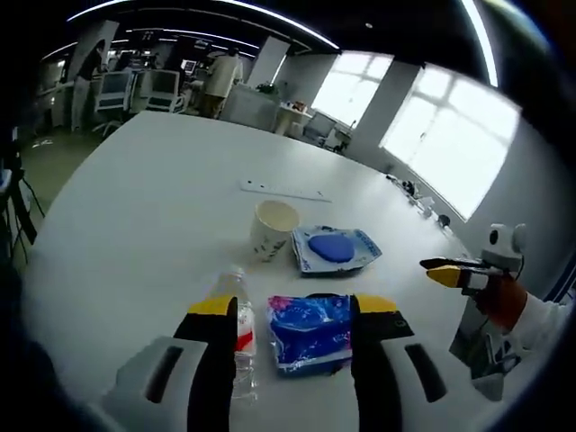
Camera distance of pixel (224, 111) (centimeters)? Close to 131.2cm.
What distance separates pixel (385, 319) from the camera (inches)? The camera is 2.8in from pixel (385, 319).
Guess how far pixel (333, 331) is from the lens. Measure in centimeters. Roughly 19.0cm from the viewpoint.
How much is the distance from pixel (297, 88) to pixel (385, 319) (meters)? The distance is about 5.848m.
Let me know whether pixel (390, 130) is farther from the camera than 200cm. yes
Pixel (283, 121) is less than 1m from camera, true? no
